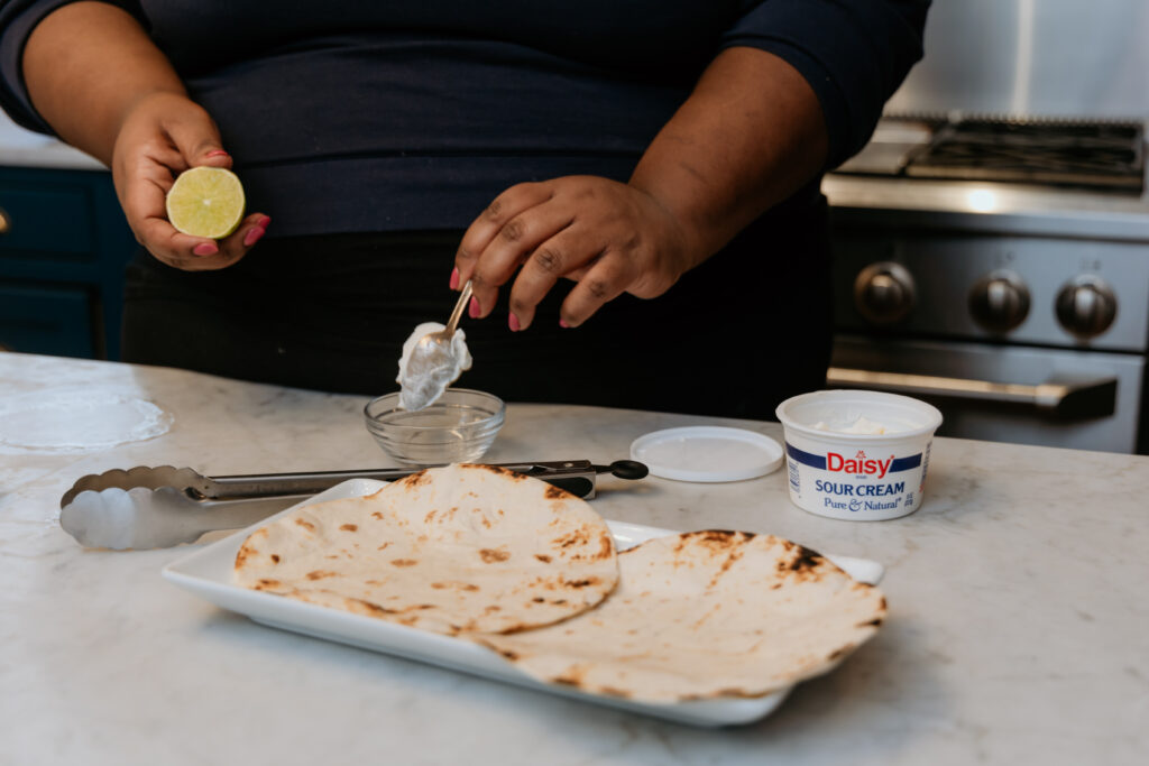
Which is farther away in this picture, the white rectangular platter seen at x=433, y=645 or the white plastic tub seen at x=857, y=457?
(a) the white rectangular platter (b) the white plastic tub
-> b
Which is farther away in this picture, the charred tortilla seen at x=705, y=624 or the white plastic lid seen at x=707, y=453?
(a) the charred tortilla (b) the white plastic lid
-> b
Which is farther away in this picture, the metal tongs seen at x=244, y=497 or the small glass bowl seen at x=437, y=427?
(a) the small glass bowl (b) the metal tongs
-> a
